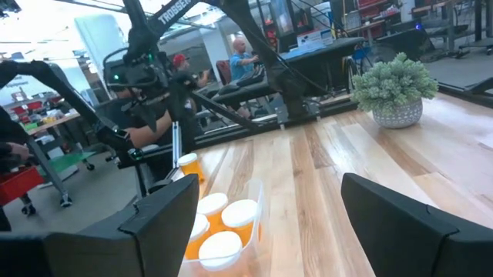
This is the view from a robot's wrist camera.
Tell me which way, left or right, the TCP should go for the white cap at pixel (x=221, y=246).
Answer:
Pretty sure it's left.
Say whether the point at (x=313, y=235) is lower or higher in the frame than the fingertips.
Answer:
In the frame, the point at (x=313, y=235) appears lower than the fingertips.
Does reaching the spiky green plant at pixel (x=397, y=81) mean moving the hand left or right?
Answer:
Right!
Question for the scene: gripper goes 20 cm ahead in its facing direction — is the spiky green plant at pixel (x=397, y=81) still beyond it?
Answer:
yes
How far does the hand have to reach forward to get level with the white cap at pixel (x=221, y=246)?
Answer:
10.7 cm in the pointing direction.
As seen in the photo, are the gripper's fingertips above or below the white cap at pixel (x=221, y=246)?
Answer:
In the photo, the gripper's fingertips are above the white cap at pixel (x=221, y=246).
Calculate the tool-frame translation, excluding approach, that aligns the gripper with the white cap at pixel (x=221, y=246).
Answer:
The gripper should go 3.8 cm left and 13.8 cm down.
